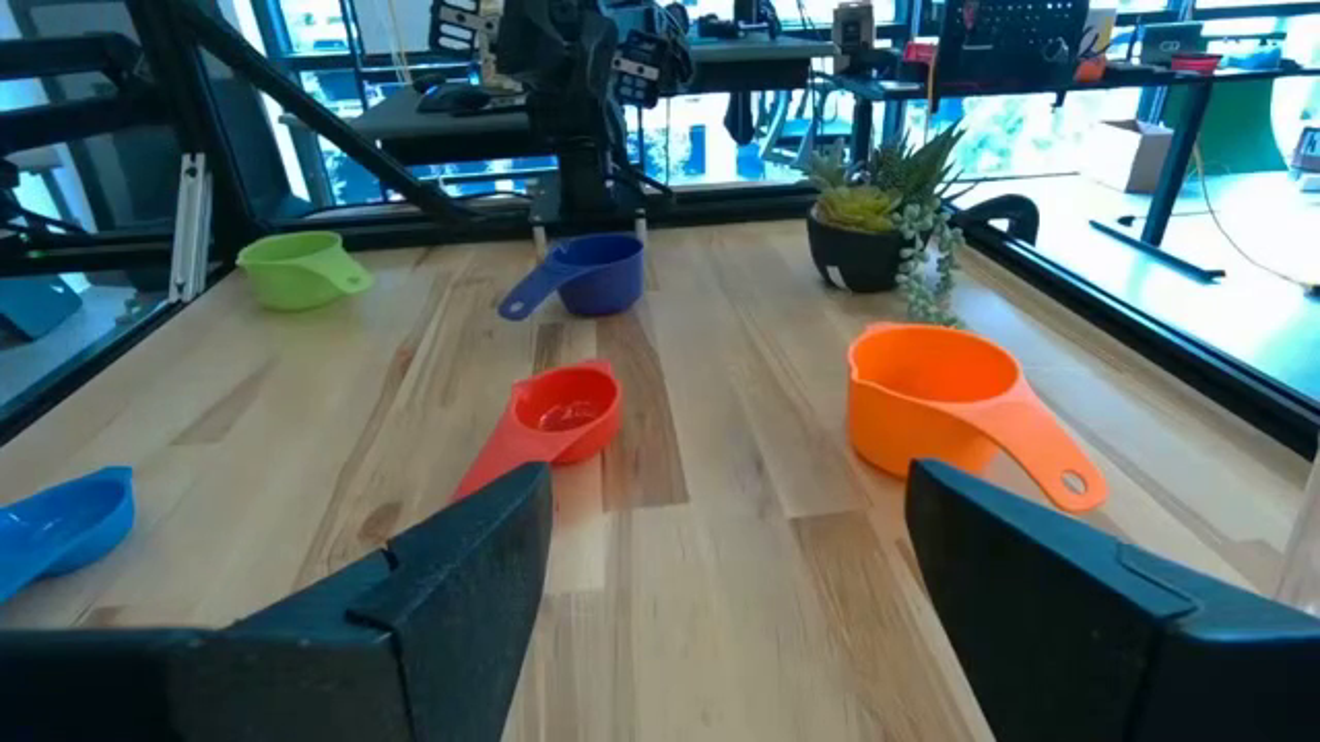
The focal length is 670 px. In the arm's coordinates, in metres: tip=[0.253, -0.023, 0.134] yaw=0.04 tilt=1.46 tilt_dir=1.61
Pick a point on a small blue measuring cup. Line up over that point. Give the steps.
Small blue measuring cup: pixel (588, 268)
Spot straight below the gripper: below the picture
Error right in the picture ≈ -0.076 m
Error up in the picture ≈ 0.394 m
Picture right, in the arm's axes = (cos(yaw), sin(yaw)) = (cos(0.04), sin(0.04)) = (0.999, 0.040)
Picture up, in the arm's axes = (-sin(yaw), cos(yaw)) = (-0.040, 0.999)
Move = error right × picture right + error up × picture up = -0.076 × (0.999, 0.040) + 0.394 × (-0.040, 0.999) = (-0.092, 0.391) m
New position = tip + move = (0.253, -0.023) + (-0.092, 0.391) = (0.161, 0.368) m
Length of the move = √((-0.092)² + 0.391²) = 0.402 m
Lined up to begin with (within 0.02 m)? 0.402 ≥ 0.02, so no
